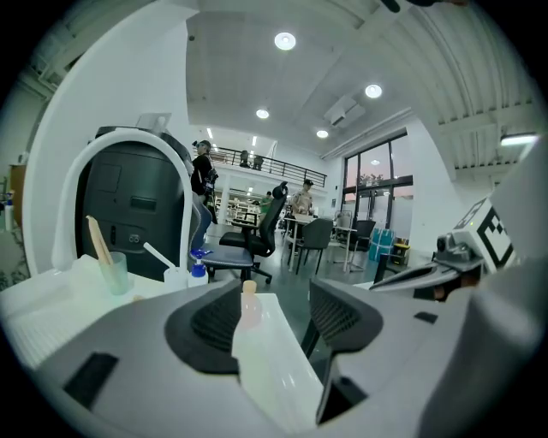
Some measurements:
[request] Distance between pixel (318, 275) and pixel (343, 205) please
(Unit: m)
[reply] 5.0 m
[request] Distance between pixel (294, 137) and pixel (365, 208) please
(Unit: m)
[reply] 4.4 m
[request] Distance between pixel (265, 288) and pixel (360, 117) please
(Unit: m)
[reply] 6.2 m
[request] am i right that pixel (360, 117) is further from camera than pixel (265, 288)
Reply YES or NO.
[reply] YES
